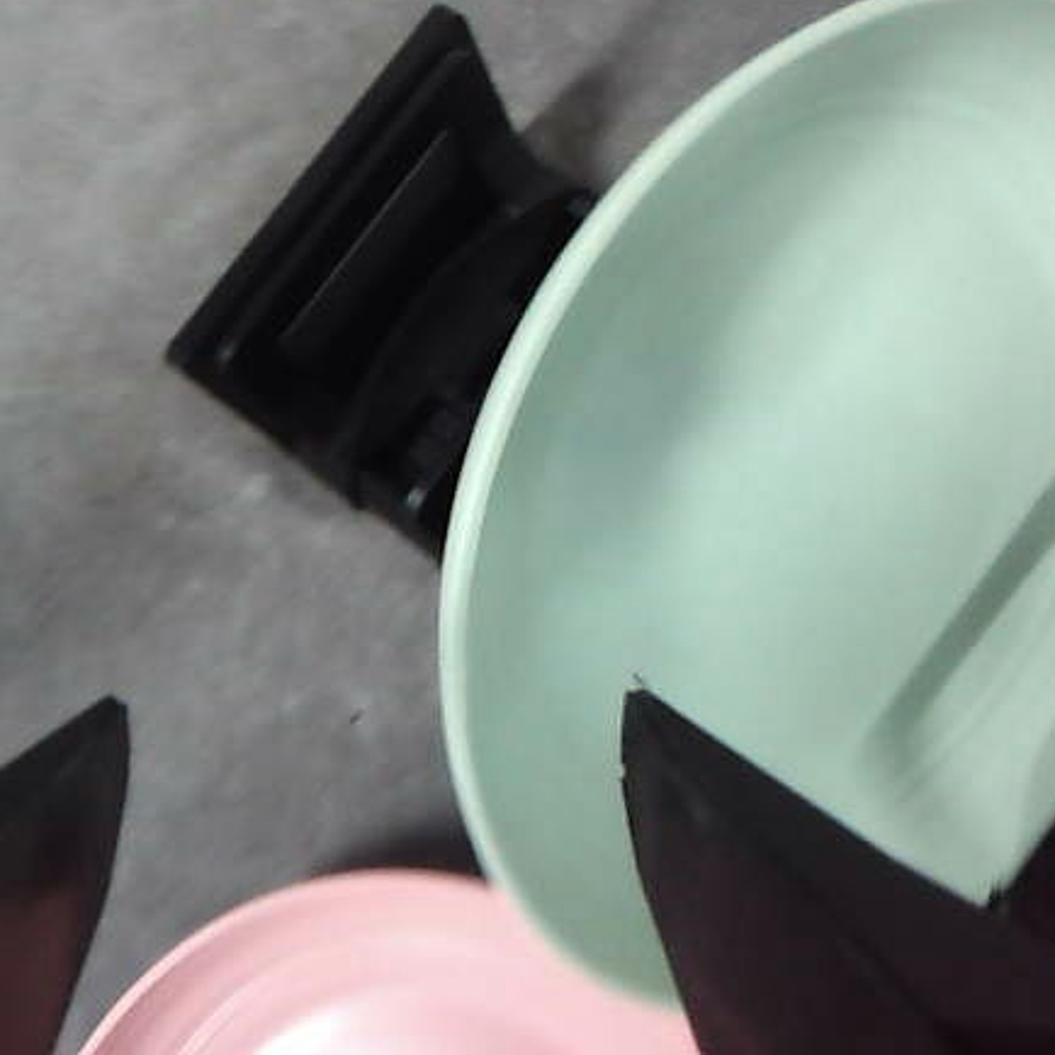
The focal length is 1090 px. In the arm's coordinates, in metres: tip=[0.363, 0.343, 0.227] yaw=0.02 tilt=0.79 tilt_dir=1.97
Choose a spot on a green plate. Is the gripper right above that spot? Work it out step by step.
Green plate: pixel (796, 470)
Where the gripper would land: (516, 779)
Offset right in the image ≈ 0.051 m
Offset up in the image ≈ 0.059 m
Image right, in the arm's axes = (cos(yaw), sin(yaw)) = (cos(0.02), sin(0.02)) = (1.000, 0.020)
Image up, in the arm's axes = (-sin(yaw), cos(yaw)) = (-0.020, 1.000)
Move = offset right × image right + offset up × image up = 0.051 × (1.000, 0.020) + 0.059 × (-0.020, 1.000) = (0.050, 0.060) m
Goal = tip + move = (0.363, 0.343) + (0.050, 0.060) = (0.413, 0.403) m
Length of the move = √(0.050² + 0.060²) = 0.078 m
Lined up (within 0.02 m)? 0.078 ≥ 0.02, so no
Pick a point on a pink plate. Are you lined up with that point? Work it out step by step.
Pink plate: pixel (390, 963)
Where the gripper would land: (516, 779)
Offset right in the image ≈ -0.060 m
Offset up in the image ≈ -0.038 m
Image right, in the arm's axes = (cos(yaw), sin(yaw)) = (cos(0.02), sin(0.02)) = (1.000, 0.020)
Image up, in the arm's axes = (-sin(yaw), cos(yaw)) = (-0.020, 1.000)
Move = offset right × image right + offset up × image up = -0.060 × (1.000, 0.020) + (-0.038) × (-0.020, 1.000) = (-0.059, -0.039) m
Goal = tip + move = (0.363, 0.343) + (-0.059, -0.039) = (0.304, 0.304) m
Length of the move = √((-0.059)² + (-0.039)²) = 0.071 m
Lined up (within 0.02 m)? 0.071 ≥ 0.02, so no
